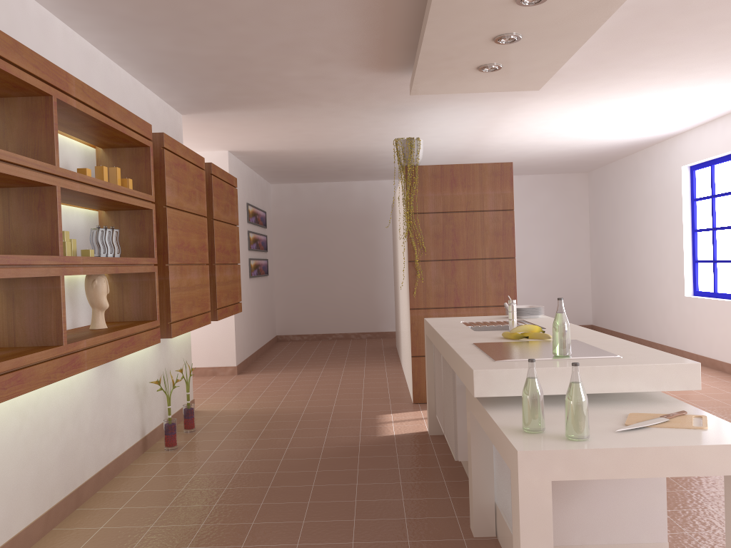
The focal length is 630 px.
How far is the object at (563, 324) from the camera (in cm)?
252.4
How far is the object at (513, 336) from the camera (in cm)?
313.2
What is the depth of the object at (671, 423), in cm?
208.0
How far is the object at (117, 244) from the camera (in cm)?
323.0
